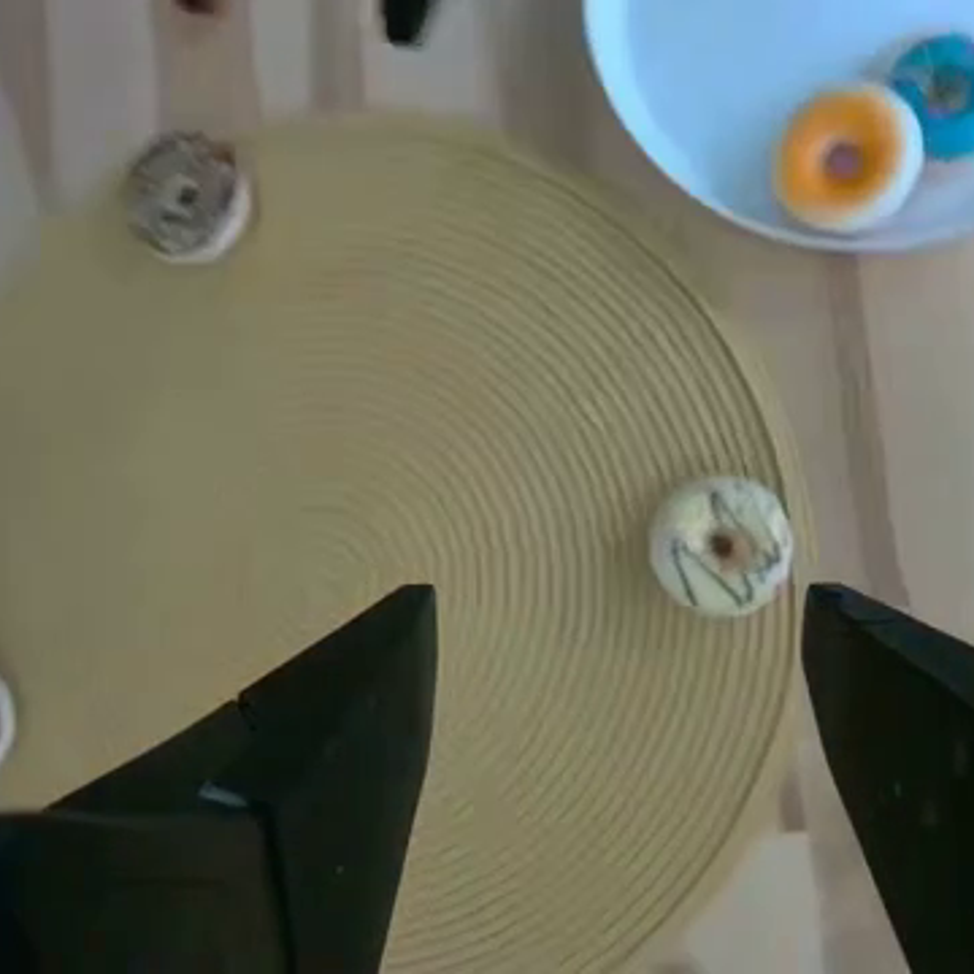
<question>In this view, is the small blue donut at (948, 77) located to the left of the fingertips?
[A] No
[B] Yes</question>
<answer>[A]</answer>
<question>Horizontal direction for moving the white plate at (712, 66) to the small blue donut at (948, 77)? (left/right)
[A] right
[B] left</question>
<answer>[A]</answer>
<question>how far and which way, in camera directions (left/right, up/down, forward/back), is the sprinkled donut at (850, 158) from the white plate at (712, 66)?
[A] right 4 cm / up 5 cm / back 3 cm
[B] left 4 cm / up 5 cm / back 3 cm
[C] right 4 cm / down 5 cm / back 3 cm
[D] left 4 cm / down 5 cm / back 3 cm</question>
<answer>[C]</answer>
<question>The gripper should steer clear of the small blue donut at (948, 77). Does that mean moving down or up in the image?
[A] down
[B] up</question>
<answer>[A]</answer>
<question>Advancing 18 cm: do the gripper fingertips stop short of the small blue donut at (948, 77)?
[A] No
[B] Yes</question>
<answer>[B]</answer>
